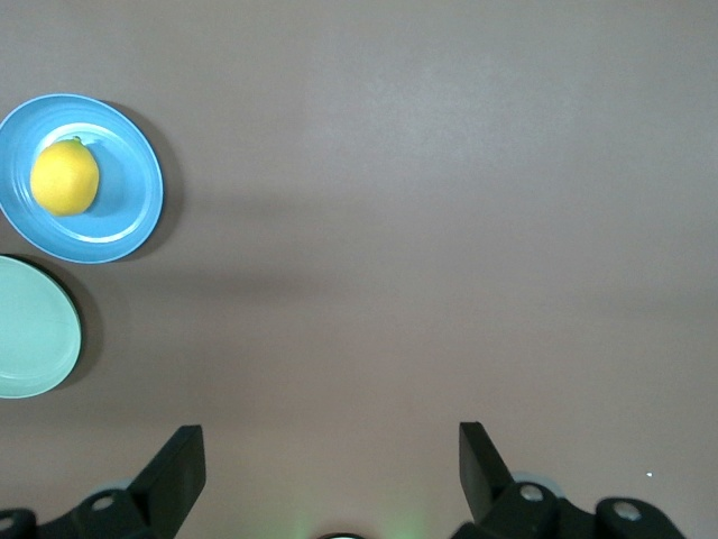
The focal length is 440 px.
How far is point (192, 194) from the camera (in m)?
0.548
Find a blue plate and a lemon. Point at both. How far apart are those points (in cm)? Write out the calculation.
Blue plate: pixel (116, 225), depth ≈ 54.5 cm
Lemon: pixel (65, 173), depth ≈ 47.3 cm
Gap across the image ≈ 5.1 cm
Depth gap = 54.5 − 47.3 = 7.2 cm
Distance = √(gap across the image² + depth gap²) = √(5.1² + 7.2²) = 8.8 cm
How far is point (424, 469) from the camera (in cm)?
66.5
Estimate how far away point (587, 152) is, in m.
0.549
